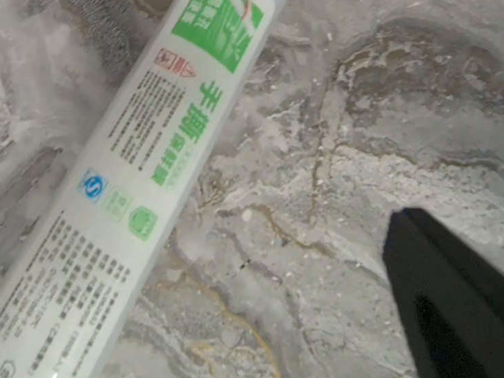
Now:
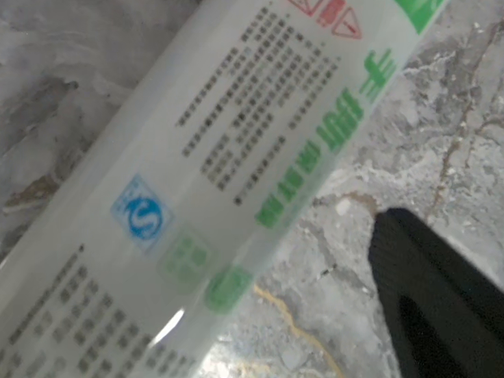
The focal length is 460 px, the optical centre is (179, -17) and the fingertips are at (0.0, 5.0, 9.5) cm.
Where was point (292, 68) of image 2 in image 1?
[162, 96]
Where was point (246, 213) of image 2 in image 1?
[146, 175]
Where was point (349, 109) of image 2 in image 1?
[196, 115]
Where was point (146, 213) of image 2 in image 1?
[94, 184]
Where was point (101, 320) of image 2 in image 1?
[73, 244]
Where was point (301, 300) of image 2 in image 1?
[228, 289]
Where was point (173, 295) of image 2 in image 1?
[111, 224]
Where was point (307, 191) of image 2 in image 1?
[181, 165]
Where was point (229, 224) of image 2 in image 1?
[137, 182]
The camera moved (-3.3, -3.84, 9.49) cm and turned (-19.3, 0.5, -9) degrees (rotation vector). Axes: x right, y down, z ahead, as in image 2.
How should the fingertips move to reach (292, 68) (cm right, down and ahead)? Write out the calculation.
Same point in image 1: (162, 96)
Lens distortion: small
Without the rotation = (162, 96) rotated by (19.3, -0.5, 9) degrees = (153, -65)
Shift in x = 153 - 292 = -139 px
Pixels from centre = 153 - 179 = -26 px
Depth = (focal length · move right - pixels from centre · move ahead) / shift = (460 · (-3.3) - (-26) · 9.49) / (-139) = (-1518 - (-246.74)) / (-139) = -1271.26 / (-139) = 9.1 cm
Right of the camera = (x - centre x) · depth / focal length = (292 - 179) · 9.1 / 460 = 2.2 cm
Down from the camera = (y - centre y) · depth / focal length = (68 - (-17)) · 9.1 / 460 = 1.7 cm
From the fingertips = (right, down, depth) - fingertips = (2.2, 1.7, 9.1) - (0.0, 5.0, 9.5) = (2.2, -3.3, -0.4) cm
Would closing now pinch that exact spot? no
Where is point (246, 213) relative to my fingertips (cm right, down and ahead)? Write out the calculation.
Same point in image 1: (146, 175)
Lens distortion: small
Without the rotation = (146, 175) rotated by (19.3, -0.5, 9) degrees = (129, 4)
Shift in y = 4 - 213 = -209 px
Pixels from centre = 4 - (-17) = 21 px
Depth = (focal length · move down - pixels from centre · move ahead) / shift = (460 · (-3.84) - 21 · 9.49) / (-209) = (-1766.4 - 199.29) / (-209) = -1965.69 / (-209) = 9.4 cm
Right of the camera ≈ 1.4 cm
Down from the camera ≈ 4.4 cm
From the fingertips = (right, down, depth) - fingertips = (1.4, 4.4, 9.4) - (0.0, 5.0, 9.5) = (1.4, -0.6, -0.1) cm
Would closing now pinch that exact spot? yes
